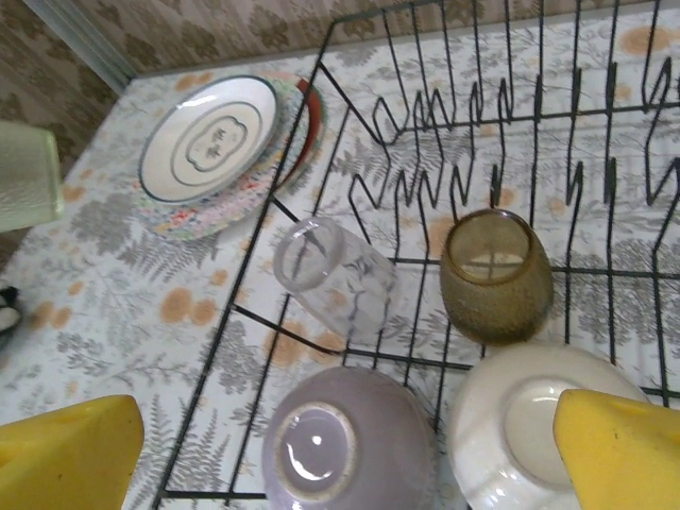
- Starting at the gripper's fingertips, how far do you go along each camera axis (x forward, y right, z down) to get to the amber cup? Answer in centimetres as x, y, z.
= (12.9, 8.0, -2.4)
